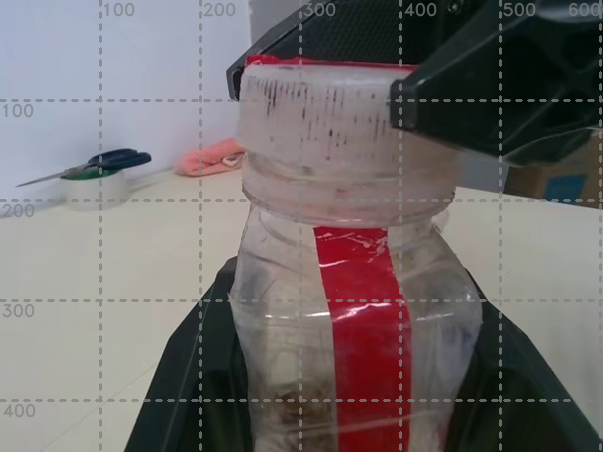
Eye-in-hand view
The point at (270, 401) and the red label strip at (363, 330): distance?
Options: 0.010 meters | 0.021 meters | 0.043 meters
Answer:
0.021 meters
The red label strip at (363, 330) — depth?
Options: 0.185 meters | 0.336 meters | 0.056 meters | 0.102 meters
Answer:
0.056 meters
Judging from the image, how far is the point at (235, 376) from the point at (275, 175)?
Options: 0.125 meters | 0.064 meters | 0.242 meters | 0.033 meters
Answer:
0.033 meters
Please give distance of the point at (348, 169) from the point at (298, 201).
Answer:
0.010 meters
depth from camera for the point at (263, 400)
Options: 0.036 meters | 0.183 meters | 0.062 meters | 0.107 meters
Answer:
0.062 meters
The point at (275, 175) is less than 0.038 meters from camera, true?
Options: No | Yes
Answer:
No
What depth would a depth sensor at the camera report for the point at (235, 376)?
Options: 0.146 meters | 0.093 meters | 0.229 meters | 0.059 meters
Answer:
0.059 meters
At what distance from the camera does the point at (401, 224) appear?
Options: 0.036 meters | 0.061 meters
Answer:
0.061 meters
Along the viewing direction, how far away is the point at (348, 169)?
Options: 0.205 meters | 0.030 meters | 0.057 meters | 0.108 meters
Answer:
0.057 meters
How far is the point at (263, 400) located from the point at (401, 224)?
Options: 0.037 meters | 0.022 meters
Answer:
0.037 meters
